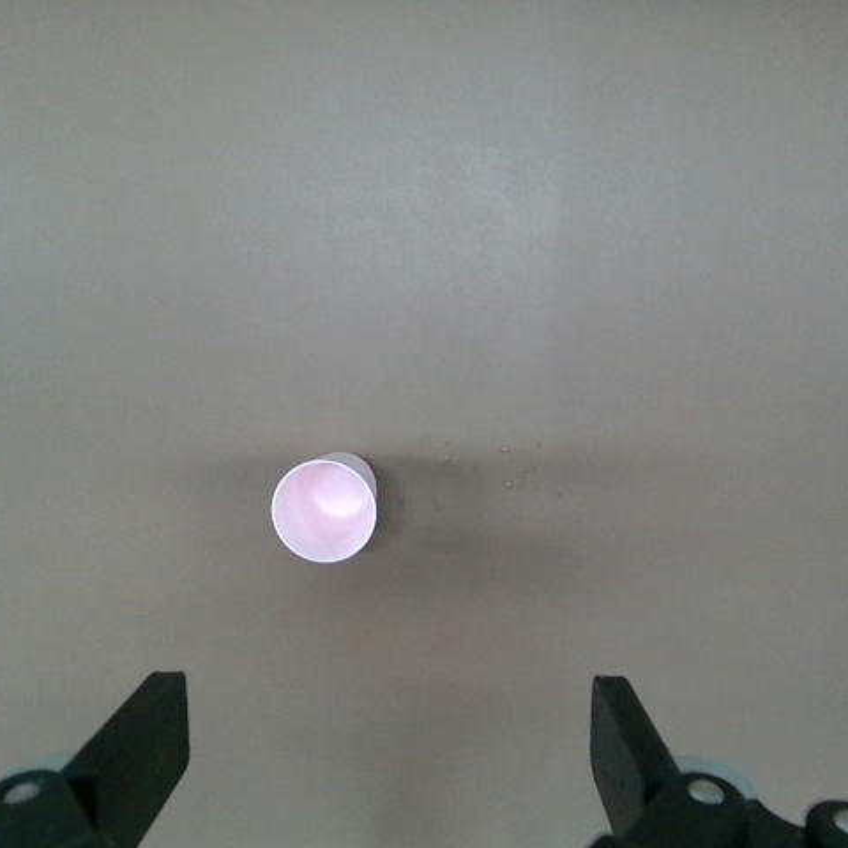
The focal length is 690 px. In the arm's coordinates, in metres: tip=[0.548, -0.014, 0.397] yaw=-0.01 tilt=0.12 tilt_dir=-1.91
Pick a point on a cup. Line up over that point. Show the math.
Cup: at (322, 504)
Where the gripper would land: (442, 409)
Gap right in the image ≈ -0.100 m
Gap up in the image ≈ -0.074 m
Image right, in the arm's axes = (cos(yaw), sin(yaw)) = (cos(-0.01), sin(-0.01)) = (1.000, -0.010)
Image up, in the arm's axes = (-sin(yaw), cos(yaw)) = (0.010, 1.000)
Move = gap right · image right + gap up · image up = -0.100 · (1.000, -0.010) + (-0.074) · (0.010, 1.000) = (-0.101, -0.073) m
Target = tip + move = (0.548, -0.014) + (-0.101, -0.073) = (0.447, -0.087) m
Length of the move = √((-0.101)² + (-0.073)²) = 0.125 m
Lined up to begin with (within 0.02 m)? 0.125 ≥ 0.02, so no
